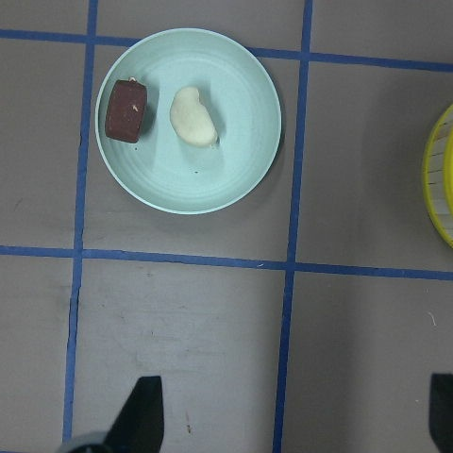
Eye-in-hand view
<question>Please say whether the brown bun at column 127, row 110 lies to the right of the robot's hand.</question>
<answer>no</answer>
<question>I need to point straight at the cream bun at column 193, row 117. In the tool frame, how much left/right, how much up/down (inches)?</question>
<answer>left 3.2in and up 5.5in</answer>
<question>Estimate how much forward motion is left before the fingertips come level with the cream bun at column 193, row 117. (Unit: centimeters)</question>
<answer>30.8cm</answer>
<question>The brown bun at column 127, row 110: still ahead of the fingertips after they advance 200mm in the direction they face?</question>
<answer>yes</answer>
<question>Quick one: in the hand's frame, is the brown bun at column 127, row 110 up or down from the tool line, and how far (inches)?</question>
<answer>up 5.8in</answer>
